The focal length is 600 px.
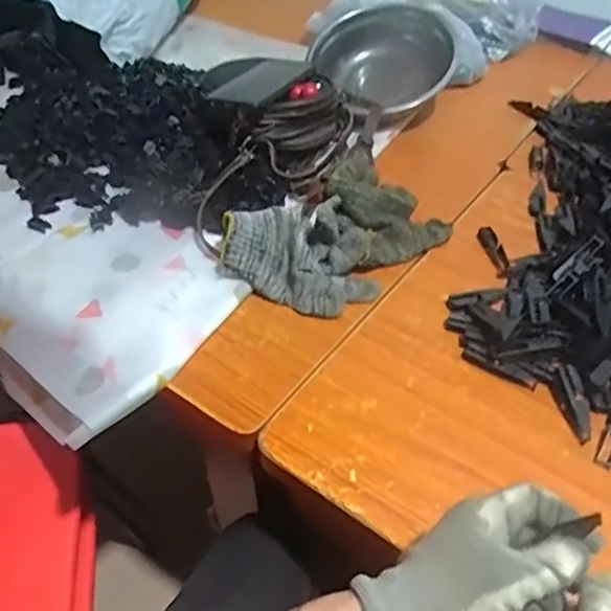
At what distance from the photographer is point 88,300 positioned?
0.58 metres

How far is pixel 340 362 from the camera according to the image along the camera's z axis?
53.7cm

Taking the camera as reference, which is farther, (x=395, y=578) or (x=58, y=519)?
(x=58, y=519)

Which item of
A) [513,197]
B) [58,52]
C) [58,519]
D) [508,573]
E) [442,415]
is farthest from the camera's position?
[58,52]

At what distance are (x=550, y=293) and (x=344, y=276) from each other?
0.20m

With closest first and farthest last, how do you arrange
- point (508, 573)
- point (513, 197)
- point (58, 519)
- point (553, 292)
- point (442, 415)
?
point (508, 573) → point (442, 415) → point (553, 292) → point (58, 519) → point (513, 197)

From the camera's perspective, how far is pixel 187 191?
678mm

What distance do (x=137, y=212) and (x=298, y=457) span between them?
0.36 meters

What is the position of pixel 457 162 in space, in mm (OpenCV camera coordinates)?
(200, -188, 787)

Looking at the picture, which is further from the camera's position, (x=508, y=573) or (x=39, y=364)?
(x=39, y=364)

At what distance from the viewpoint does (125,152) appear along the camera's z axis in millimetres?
763

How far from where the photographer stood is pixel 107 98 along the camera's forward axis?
824 mm

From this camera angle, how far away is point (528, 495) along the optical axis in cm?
37.0

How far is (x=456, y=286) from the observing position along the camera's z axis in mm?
603

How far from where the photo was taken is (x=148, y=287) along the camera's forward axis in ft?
1.95

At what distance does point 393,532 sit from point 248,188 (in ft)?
1.32

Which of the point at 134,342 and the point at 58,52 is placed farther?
the point at 58,52

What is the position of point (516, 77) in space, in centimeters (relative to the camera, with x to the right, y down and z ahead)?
(32.6, -35.1, 92.3)

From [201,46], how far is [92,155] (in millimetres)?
415

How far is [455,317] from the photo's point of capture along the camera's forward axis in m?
0.57

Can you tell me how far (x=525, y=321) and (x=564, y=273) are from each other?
0.258 feet

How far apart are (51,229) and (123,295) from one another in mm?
154

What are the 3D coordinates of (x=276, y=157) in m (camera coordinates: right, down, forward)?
(-0.034, -0.176, 0.712)
